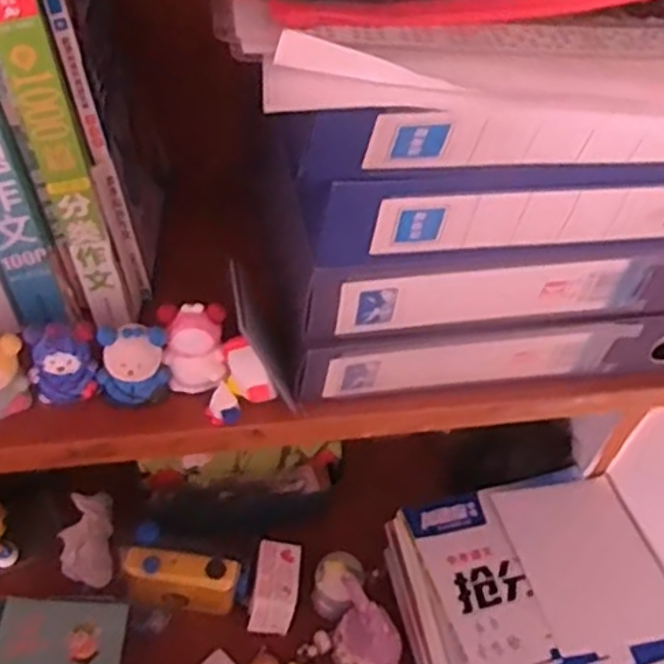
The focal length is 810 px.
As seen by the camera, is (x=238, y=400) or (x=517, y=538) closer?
(x=238, y=400)

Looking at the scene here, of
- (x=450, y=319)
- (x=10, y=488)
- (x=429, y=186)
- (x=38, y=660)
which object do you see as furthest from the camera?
(x=10, y=488)

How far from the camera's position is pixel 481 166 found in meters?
0.358

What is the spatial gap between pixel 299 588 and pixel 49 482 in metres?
0.275

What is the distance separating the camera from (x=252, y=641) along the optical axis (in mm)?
731

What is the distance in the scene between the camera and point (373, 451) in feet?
2.638

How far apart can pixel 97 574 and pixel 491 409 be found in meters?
0.453

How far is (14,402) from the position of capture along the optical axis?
0.450 metres

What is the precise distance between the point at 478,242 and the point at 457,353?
92 millimetres

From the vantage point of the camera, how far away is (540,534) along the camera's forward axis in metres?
0.746

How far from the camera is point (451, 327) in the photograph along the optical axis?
1.492ft

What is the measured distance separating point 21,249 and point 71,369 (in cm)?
7.3

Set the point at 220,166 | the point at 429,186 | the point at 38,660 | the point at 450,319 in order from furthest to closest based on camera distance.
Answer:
the point at 220,166, the point at 38,660, the point at 450,319, the point at 429,186

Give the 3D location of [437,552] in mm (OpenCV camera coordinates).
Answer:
(94, 197, 730)

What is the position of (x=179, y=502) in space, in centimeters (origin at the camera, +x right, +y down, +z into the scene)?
(-14.9, 16.7, 78.5)

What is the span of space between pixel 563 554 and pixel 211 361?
1.382 feet

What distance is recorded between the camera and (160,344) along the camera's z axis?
0.456 metres

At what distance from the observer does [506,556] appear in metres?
0.728

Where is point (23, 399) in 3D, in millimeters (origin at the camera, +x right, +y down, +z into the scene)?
(-177, 39, 454)

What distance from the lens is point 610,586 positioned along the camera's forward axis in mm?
711

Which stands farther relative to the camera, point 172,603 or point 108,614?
point 172,603

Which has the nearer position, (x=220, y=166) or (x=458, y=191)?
(x=458, y=191)

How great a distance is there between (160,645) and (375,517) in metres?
0.235
